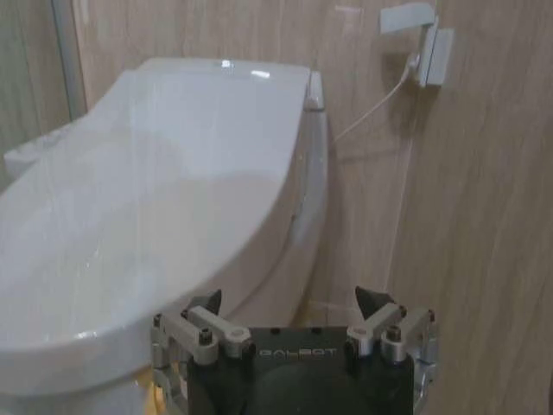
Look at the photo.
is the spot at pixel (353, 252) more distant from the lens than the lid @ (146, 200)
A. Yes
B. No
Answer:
A. Yes
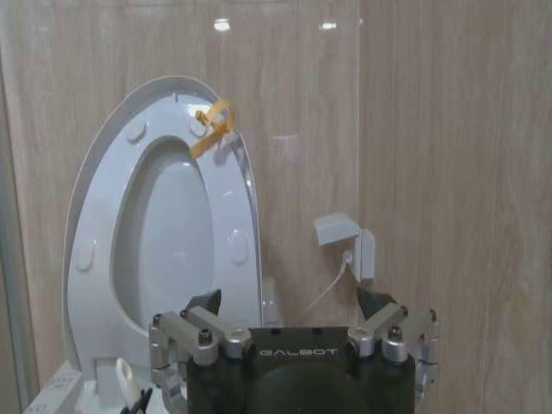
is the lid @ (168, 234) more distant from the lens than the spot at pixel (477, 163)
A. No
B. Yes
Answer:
B. Yes
